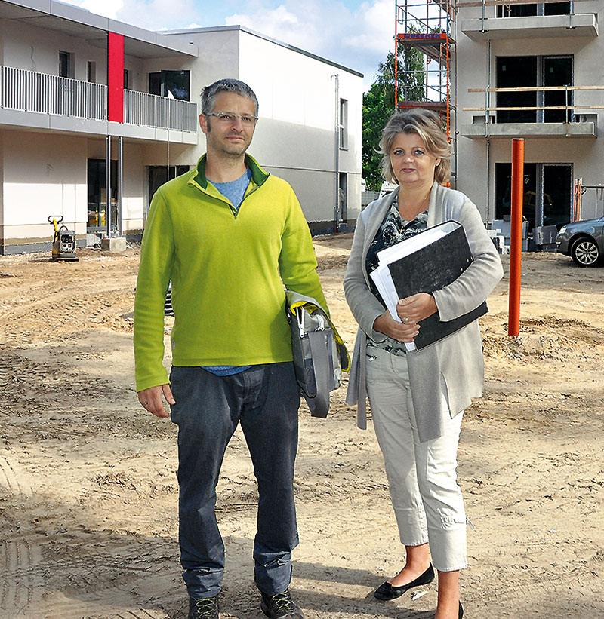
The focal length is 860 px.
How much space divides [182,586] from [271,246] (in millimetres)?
1699

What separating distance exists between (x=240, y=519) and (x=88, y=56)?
25.2m

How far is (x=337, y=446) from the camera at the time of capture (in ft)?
21.4

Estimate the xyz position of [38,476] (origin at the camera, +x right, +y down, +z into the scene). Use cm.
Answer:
(-178, 113, 581)

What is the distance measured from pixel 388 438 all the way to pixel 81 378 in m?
5.97

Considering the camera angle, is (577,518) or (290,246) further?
(577,518)

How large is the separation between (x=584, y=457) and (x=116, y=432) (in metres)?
3.62

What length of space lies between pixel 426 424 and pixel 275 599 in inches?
39.3

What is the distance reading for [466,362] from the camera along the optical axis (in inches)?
141

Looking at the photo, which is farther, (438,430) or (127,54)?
(127,54)

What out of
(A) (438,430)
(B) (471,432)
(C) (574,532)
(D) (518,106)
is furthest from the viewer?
(D) (518,106)

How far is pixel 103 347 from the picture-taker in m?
10.6

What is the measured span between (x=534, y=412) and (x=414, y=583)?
159 inches

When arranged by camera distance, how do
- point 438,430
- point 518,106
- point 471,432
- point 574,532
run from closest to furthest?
1. point 438,430
2. point 574,532
3. point 471,432
4. point 518,106

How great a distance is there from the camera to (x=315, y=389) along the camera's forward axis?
3506mm

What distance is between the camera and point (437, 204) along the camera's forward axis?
361 cm

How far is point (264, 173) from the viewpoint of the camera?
11.8 feet

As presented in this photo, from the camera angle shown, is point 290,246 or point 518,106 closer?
point 290,246

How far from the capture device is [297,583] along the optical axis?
161 inches

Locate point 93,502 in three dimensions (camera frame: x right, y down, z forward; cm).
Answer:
(-128, 119, 529)

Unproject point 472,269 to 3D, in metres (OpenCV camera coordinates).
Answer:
(0.70, -0.16, 3.54)

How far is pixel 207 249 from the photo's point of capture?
3.43 meters

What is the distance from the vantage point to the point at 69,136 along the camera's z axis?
2666 centimetres
